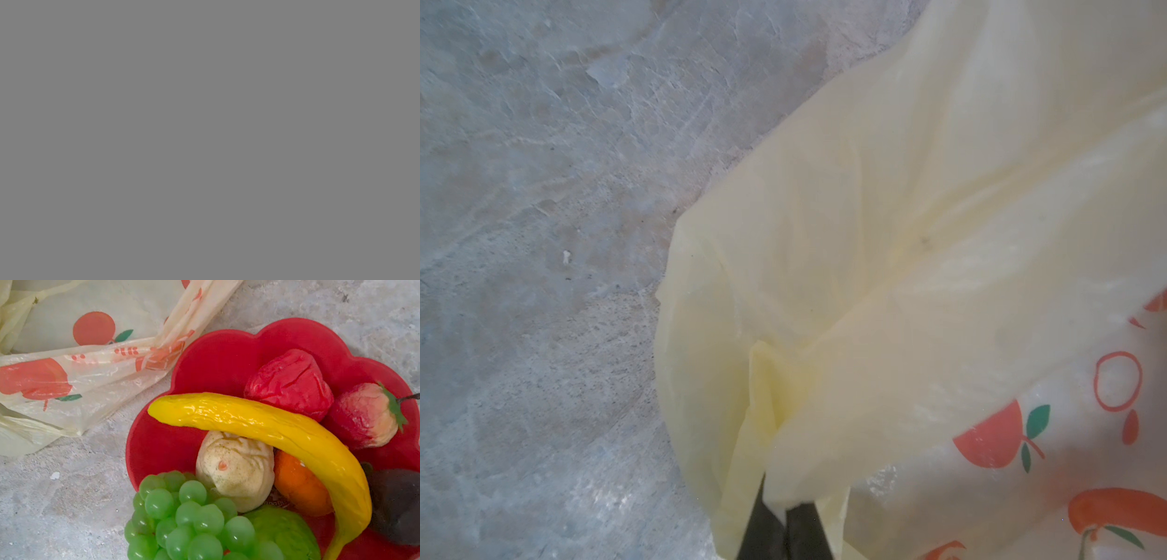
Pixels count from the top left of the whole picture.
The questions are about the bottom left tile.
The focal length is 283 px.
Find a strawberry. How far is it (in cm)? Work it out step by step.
Pixel: (364, 415)
Opposite edges: (339, 395), (400, 429)
Size in the image = sqrt((400 - 339)**2 + (429 - 395)**2) = 70 px
Actual size ~ 5.5 cm
Depth = focal length * actual size / size in the image = 283 * 5.5 / 70 = 22.2 cm
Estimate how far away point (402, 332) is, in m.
0.311
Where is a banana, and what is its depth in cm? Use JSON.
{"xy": [287, 433], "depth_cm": 19.7}
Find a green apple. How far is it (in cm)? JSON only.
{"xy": [294, 550], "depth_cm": 20.6}
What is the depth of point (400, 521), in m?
0.197
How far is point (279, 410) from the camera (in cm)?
20.2
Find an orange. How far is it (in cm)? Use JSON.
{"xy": [300, 484], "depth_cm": 22.9}
